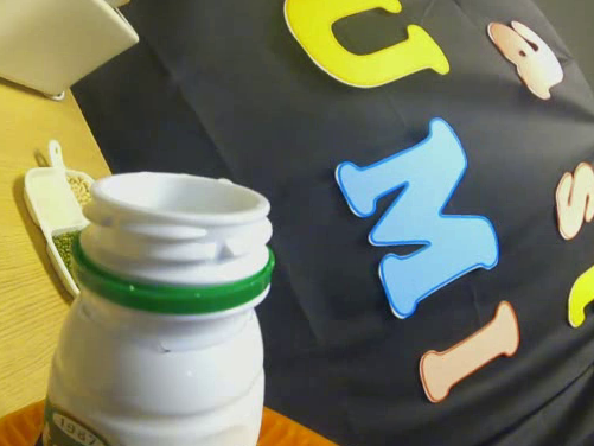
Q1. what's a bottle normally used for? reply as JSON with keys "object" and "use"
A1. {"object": "bottle", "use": "holding and pouring liquids"}

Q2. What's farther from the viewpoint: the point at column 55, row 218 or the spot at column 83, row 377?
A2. point at column 55, row 218

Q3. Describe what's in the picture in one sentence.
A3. An open white plastic bottle with a green ring around its neck stands in front of a black cloth with colourful cut-out letters on it, with a divided white dish and a pale boxy object on a wooden surface to the left.

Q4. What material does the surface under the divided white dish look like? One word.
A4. Wood

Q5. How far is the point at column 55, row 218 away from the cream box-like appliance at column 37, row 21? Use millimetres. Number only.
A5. 298

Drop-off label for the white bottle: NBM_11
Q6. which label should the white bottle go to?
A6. The white bottle should go to NBM_11.

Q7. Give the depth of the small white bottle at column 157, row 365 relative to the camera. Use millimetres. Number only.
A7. 69

